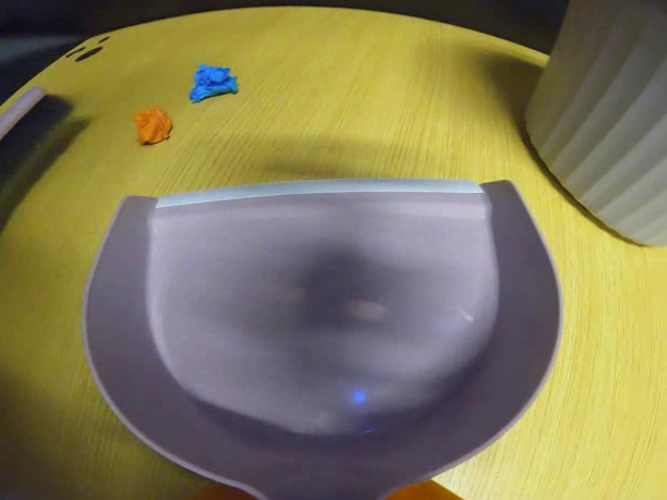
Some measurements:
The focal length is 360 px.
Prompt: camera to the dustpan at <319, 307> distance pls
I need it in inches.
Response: 6.1 in.

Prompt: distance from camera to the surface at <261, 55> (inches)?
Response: 12.6 in.

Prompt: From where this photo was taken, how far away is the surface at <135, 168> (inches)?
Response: 9.3 in.

